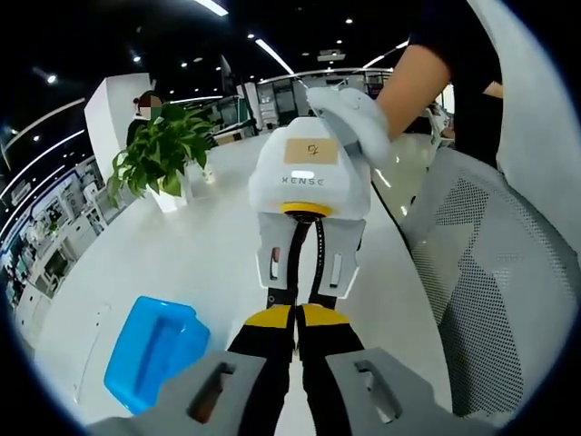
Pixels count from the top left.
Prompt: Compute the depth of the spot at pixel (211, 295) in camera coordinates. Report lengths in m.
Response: 0.254 metres

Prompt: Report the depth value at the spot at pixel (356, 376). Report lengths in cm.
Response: 4.3 centimetres

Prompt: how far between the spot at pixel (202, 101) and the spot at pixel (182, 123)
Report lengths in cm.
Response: 552.3 centimetres

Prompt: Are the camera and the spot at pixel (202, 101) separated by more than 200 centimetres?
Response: yes

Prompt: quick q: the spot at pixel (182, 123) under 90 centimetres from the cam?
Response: yes

